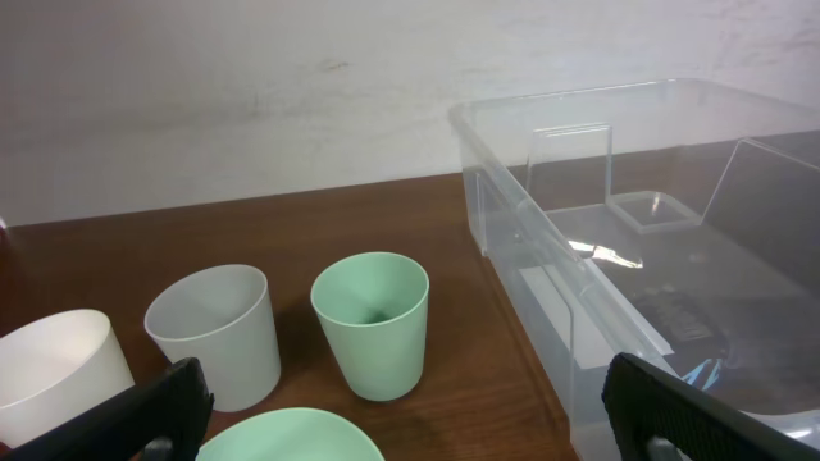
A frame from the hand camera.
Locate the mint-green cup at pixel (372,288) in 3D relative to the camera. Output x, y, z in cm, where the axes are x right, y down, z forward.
[-3.0, 4.3, 31.5]
